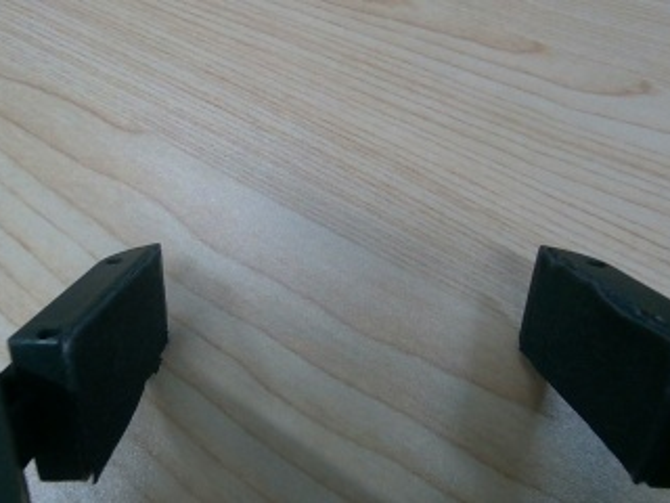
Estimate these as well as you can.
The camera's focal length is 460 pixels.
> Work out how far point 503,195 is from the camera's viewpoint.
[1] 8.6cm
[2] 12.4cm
[2]
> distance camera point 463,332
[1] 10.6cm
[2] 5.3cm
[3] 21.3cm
[1]
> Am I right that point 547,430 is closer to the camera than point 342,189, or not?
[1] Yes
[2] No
[1]
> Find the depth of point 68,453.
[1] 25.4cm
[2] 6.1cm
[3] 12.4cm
[2]
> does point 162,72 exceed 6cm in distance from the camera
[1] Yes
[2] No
[1]
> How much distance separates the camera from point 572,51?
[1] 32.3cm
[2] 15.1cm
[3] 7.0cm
[2]
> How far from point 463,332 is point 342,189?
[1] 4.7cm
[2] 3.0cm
[1]
